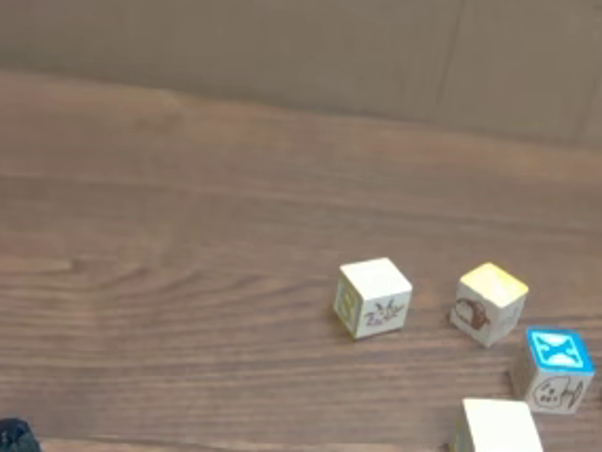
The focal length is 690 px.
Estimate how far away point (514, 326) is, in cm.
40.6
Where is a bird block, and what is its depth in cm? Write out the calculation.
Pixel: (554, 366)
Edge pixels: (519, 356), (589, 386)
Size in the image = √((589 - 519)² + (386 - 356)²) = 76 px
Actual size ≈ 3.7 cm
Distance from the camera = focal length × actual size / size in the image = 690 × 3.7 / 76 = 33.6 cm
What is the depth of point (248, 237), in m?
0.429
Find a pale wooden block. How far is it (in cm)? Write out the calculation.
Pixel: (495, 446)
Edge pixels: (450, 448), (541, 448)
Size in the image = 541 - 450 = 91 px
Actual size ≈ 4.0 cm
Distance from the camera = focal length × actual size / size in the image = 690 × 4.0 / 91 = 30.3 cm
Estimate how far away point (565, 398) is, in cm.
34.5
